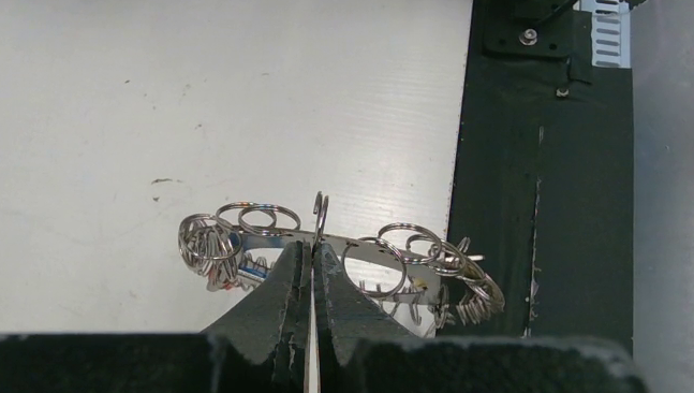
Give me the direct distance from point (x=62, y=213) to point (x=484, y=239). In centimetres, please.
=> The distance is about 33.8 centimetres.
Need depth of point (x=297, y=129) from the camera. In centimetres, please.
=> Its depth is about 38.4 centimetres.
How much distance lies between point (x=599, y=163) and point (x=608, y=241), point to point? In centimetres, please.
=> It comes to 5.9 centimetres.
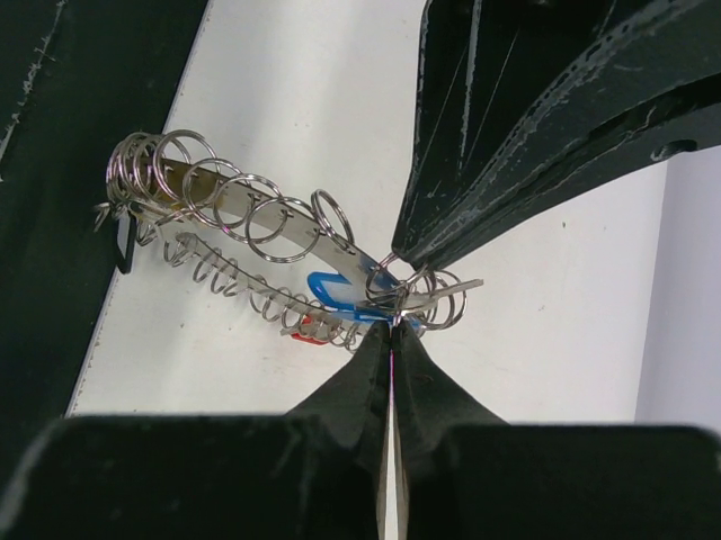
Give me the direct distance from point (x=116, y=138) to point (x=553, y=212). In centimetres, please.
=> The distance is about 43.3 centimetres.
Need depth of point (x=116, y=138) from the camera. In centimetres, please.
=> Its depth is about 27.0 centimetres.
How much distance lies between point (x=601, y=110) and point (x=358, y=235), point to point? In centimetres, please.
=> It comes to 27.4 centimetres.
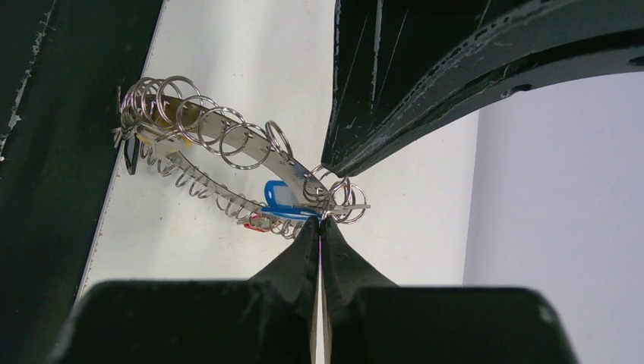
Give me the direct distance from point (x=504, y=160) to point (x=237, y=305). In centimetres, please.
=> The distance is about 80.6 centimetres.
Need depth of point (x=619, y=346) from the camera. In centimetres, please.
=> Its depth is about 53.0 centimetres.
How much distance lies between point (x=17, y=305) and point (x=504, y=66), point to point? In centimetres, please.
=> It comes to 29.5 centimetres.
